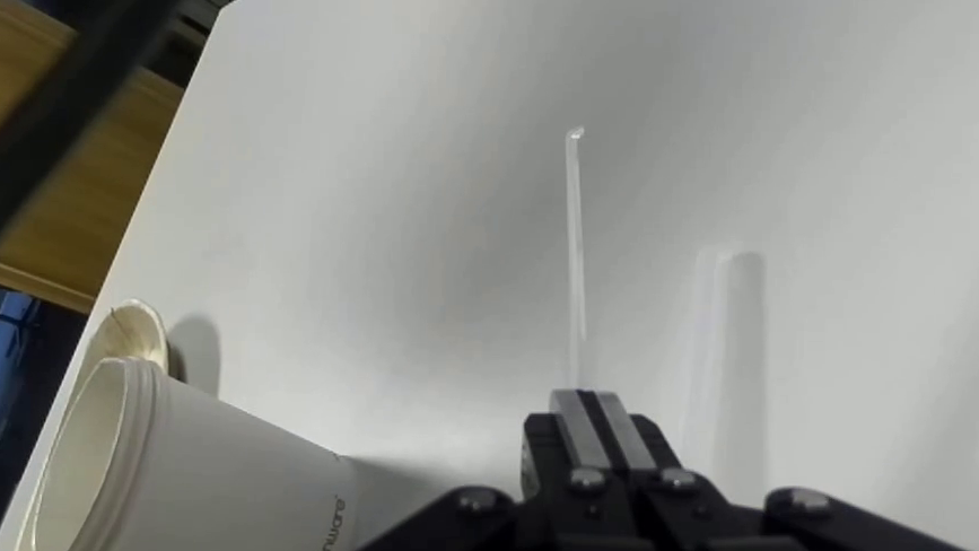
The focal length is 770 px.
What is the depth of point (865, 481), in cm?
16.1
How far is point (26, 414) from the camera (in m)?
4.41
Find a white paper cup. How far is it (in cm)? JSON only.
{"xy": [188, 492], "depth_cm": 25.3}
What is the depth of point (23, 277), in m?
3.22
